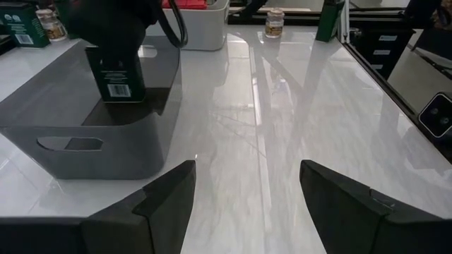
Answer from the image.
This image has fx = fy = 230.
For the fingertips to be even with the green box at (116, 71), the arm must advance 21 centimeters.
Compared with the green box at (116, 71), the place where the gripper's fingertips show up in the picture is lower.
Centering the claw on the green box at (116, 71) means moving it 16 centimeters left and 2 centimeters up.
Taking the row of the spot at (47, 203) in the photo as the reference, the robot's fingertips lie above it.
